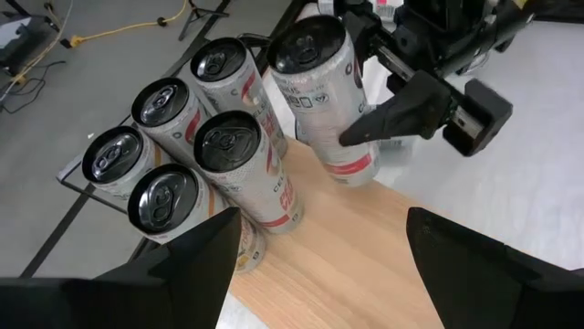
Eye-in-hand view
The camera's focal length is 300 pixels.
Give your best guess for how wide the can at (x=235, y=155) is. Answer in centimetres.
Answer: 5.0 centimetres.
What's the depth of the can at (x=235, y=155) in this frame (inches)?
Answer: 8.3 inches.
